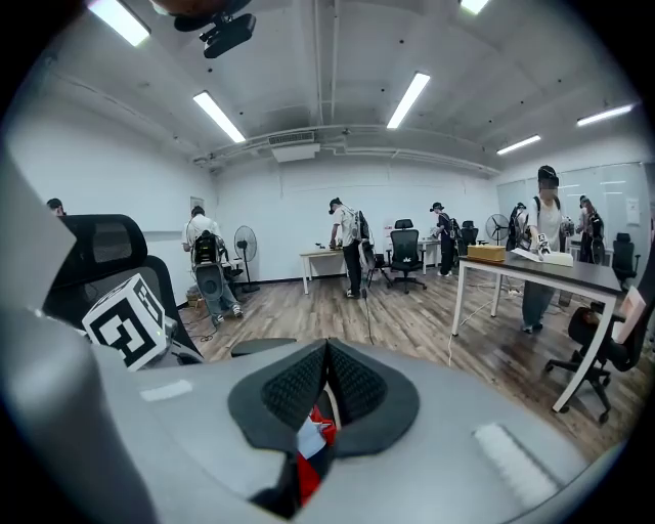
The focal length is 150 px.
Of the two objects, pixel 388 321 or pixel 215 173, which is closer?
pixel 388 321

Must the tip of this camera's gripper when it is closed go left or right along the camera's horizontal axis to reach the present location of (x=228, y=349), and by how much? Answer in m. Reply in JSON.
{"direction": "left", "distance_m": 1.011}

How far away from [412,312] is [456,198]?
3.941 meters

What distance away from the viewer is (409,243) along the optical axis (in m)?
2.643

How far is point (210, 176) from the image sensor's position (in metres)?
3.039

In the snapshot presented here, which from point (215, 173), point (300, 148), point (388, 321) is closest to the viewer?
point (388, 321)

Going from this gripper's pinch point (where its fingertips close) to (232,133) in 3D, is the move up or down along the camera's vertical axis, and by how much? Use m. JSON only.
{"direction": "up", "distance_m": 2.076}

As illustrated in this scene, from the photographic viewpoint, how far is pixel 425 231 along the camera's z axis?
3.568 metres

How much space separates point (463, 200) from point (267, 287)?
19.096 feet

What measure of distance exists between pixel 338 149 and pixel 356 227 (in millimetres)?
2047

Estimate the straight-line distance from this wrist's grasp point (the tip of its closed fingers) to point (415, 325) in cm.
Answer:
178.6

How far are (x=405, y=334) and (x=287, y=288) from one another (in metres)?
2.525

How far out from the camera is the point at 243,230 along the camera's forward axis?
3266mm

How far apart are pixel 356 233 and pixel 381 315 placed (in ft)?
3.939

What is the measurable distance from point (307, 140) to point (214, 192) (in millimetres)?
2682

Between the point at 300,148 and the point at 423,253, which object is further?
the point at 300,148

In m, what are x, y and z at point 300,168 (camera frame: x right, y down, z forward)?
(-0.636, -2.216, 3.325)

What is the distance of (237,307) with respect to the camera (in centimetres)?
204.4

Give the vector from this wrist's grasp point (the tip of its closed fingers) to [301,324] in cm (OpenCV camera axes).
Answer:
(-30.3, 71.4, 166.5)

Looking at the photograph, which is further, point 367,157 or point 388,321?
point 367,157

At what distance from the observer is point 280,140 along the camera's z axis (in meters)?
2.450

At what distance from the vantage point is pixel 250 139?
2.179 metres

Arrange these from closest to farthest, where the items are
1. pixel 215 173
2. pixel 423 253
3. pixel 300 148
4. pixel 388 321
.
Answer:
pixel 388 321, pixel 423 253, pixel 300 148, pixel 215 173

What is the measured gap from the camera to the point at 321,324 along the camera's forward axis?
1.730 m

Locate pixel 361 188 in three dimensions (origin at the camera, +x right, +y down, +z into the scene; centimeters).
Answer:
(82.1, -172.3, 342.1)

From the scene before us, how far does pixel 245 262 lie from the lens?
322.5cm

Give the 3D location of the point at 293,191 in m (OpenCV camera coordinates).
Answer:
(-0.797, -1.636, 3.409)
